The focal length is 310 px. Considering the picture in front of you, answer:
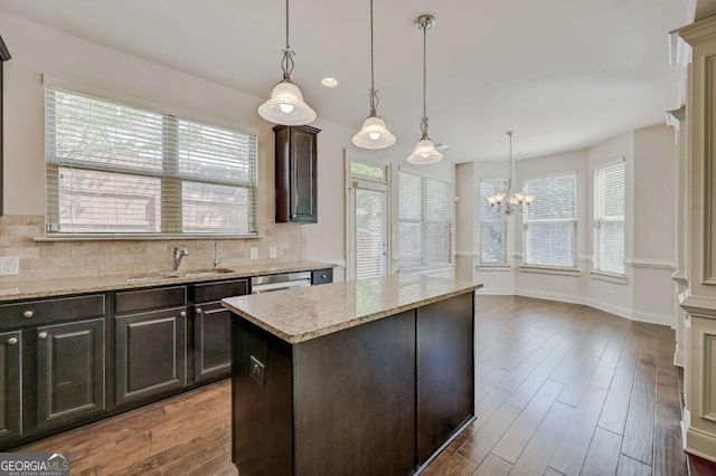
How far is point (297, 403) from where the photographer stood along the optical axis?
1.23 metres

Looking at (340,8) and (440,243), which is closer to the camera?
(340,8)

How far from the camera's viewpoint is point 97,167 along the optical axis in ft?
8.51

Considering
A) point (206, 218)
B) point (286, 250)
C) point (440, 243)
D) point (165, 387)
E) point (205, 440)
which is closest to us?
point (205, 440)

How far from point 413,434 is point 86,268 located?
2.77 m

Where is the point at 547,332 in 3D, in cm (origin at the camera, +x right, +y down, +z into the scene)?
(254, 126, 417)

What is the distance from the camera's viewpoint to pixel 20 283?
221 centimetres

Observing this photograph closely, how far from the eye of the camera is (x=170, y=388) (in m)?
2.49

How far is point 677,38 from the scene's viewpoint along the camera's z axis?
2039mm

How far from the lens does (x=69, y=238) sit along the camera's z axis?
2.43 meters

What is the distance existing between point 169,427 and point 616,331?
17.2 ft

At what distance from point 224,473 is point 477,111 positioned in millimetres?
4346

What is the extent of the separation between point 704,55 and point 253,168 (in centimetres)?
367

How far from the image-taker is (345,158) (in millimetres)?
4527

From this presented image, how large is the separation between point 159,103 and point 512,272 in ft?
22.0

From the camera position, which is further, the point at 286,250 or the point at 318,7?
the point at 286,250

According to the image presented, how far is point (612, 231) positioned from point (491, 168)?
2.44m

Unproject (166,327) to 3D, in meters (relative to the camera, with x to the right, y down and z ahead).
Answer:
(-1.51, 0.71, 2.46)

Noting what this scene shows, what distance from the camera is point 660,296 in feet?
15.0

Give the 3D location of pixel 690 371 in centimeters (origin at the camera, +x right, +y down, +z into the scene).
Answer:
(204, 82, 191)

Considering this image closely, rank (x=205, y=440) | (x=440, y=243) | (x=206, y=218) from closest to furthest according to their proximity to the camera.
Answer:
(x=205, y=440) → (x=206, y=218) → (x=440, y=243)

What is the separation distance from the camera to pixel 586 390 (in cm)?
264

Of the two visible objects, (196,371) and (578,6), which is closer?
(578,6)
